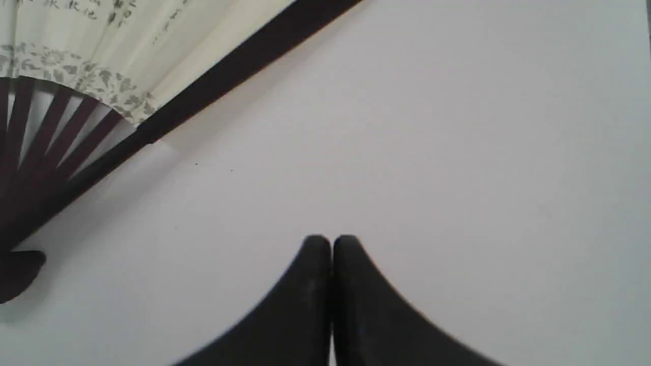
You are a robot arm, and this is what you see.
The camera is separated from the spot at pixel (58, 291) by 28.3 centimeters.
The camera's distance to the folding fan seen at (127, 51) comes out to 29.4 centimeters.
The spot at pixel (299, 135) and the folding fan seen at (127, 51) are 12.0 centimeters apart.
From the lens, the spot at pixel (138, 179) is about 29.7 centimeters away.
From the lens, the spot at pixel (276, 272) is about 29.1 centimeters away.
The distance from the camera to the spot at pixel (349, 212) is 29.9 centimeters.
